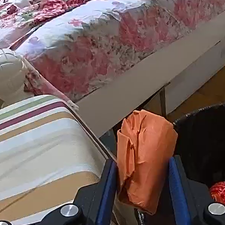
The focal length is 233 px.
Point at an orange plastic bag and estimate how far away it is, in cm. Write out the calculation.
Pixel: (145, 157)
Opposite edges: (126, 204), (154, 113)
Size in pixels = sqrt((154 - 126)**2 + (204 - 113)**2) = 95 px
Real size ~ 5.1 cm
Distance = focal length * real size / size in pixels = 233 * 5.1 / 95 = 12.5 cm
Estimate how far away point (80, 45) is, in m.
0.553
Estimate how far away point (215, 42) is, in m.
1.172
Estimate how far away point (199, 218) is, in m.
0.074
